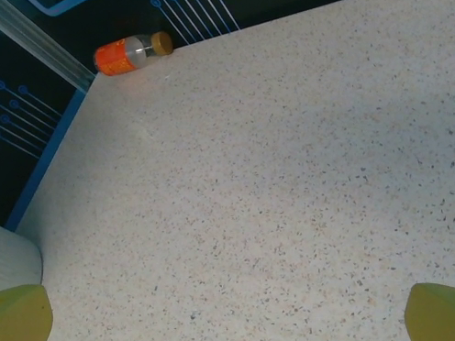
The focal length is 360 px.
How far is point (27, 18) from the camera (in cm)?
71.6
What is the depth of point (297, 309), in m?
0.307
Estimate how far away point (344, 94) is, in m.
0.391
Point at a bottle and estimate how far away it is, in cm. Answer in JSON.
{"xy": [121, 56], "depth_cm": 65.2}
